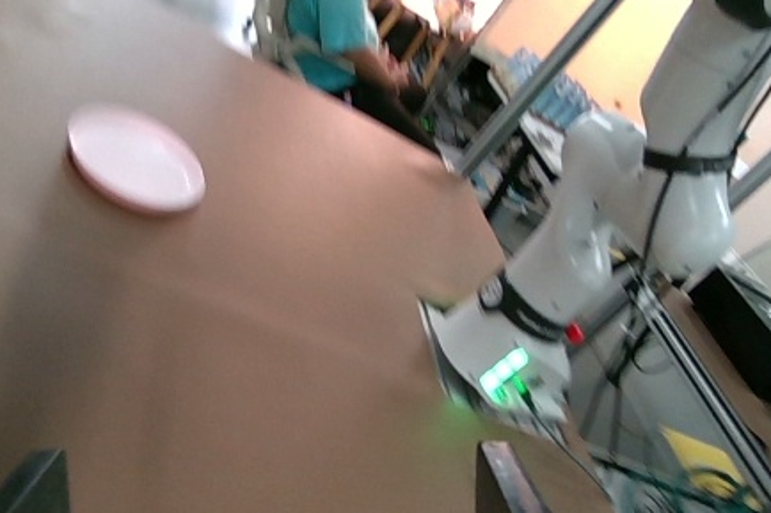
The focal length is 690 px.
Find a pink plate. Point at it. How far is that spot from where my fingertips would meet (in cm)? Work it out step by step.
Where the fingertips would meet: pixel (276, 457), depth ≈ 16.4 cm
Pink plate: pixel (137, 157), depth ≈ 91.4 cm
Ahead = object depth − fingertip depth = 91.4 − 16.4 = 75.0 cm
Right of the fingertips ≈ -23.2 cm
Down from the fingertips ≈ -11.6 cm
Distance = √(ahead² + right² + down²) = √(75.0² + (-23.2)² + (-11.6)²) = 79.4 cm
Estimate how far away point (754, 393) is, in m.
1.612
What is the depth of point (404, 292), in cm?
106.3
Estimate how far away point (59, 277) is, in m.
0.698
